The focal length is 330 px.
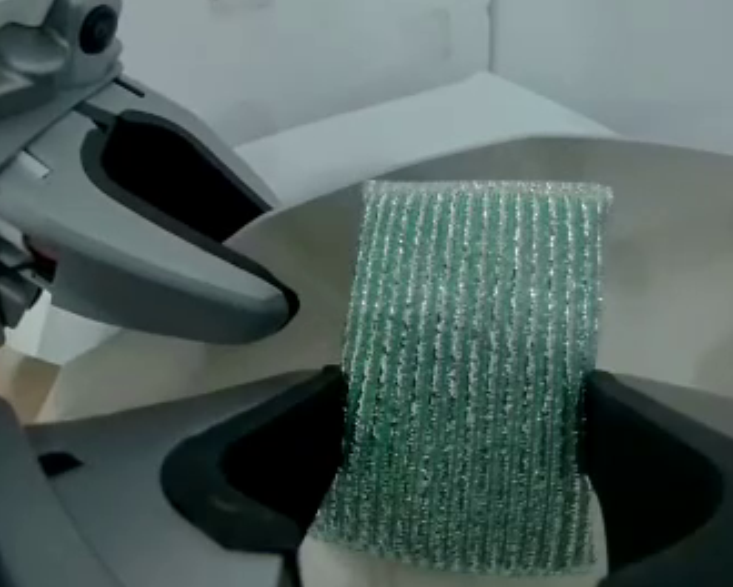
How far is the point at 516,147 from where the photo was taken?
11.0 centimetres

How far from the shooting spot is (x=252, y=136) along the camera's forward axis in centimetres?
30.8

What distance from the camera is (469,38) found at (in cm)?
27.5

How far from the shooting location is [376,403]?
93 mm

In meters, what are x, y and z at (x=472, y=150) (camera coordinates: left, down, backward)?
(-0.039, -0.054, -0.116)

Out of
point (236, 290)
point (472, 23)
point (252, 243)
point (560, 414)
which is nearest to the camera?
point (560, 414)

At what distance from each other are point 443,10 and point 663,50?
215mm

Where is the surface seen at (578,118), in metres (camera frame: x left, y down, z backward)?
(-0.178, -0.145, -0.219)

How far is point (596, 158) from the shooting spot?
3.80 inches

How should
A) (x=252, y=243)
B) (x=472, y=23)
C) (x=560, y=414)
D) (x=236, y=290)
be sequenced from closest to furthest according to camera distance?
(x=560, y=414)
(x=236, y=290)
(x=252, y=243)
(x=472, y=23)

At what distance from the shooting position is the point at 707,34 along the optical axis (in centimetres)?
9.7

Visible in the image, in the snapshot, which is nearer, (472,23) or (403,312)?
(403,312)

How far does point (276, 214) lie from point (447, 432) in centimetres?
9.9

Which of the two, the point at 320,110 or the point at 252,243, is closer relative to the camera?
the point at 252,243

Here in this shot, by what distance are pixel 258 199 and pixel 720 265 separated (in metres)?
0.19

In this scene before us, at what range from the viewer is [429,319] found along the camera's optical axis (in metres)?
0.09

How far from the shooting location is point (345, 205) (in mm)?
135

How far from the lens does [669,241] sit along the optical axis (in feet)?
0.30

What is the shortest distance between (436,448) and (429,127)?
238 millimetres

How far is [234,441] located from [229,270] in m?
0.06

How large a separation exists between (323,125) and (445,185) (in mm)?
222

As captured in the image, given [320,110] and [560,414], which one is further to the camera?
[320,110]

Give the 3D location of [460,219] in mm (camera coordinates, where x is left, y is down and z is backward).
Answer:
(-26, -21, -91)
